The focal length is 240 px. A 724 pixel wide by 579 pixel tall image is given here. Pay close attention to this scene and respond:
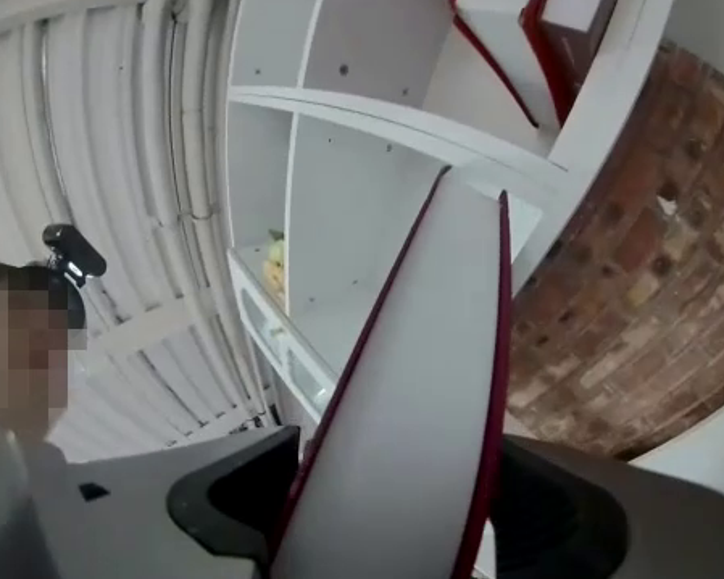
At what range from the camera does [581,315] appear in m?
0.340

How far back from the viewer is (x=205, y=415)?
2.583 m

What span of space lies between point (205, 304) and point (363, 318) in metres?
1.477

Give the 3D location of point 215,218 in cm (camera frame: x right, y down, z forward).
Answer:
(-77.9, -38.3, 121.1)

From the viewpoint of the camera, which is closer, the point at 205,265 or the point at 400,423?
the point at 400,423

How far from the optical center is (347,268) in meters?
0.560

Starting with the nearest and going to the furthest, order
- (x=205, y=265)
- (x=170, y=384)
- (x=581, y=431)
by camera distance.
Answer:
1. (x=581, y=431)
2. (x=205, y=265)
3. (x=170, y=384)

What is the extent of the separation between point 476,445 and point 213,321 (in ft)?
6.484

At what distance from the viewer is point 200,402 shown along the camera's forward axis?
241.1cm

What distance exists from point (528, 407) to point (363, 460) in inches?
23.60

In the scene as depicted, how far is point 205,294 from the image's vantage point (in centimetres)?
154.5

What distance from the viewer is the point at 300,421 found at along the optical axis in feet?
7.636

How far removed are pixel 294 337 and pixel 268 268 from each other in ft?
0.503

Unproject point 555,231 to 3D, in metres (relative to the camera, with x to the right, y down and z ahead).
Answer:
(0.127, -0.042, 0.132)

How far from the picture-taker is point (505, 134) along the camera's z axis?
0.312 m

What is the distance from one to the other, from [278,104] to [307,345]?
1.369 feet

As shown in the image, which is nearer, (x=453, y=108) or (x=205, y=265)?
(x=453, y=108)

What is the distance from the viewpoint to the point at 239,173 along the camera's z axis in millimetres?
567

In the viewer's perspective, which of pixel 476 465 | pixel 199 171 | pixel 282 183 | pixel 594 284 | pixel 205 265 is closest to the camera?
pixel 476 465

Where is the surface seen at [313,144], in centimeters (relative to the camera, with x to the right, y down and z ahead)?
(-7.2, -20.6, 32.6)

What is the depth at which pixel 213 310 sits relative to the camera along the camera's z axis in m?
1.643

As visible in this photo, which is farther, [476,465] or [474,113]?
[474,113]

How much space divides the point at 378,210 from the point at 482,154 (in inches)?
14.74
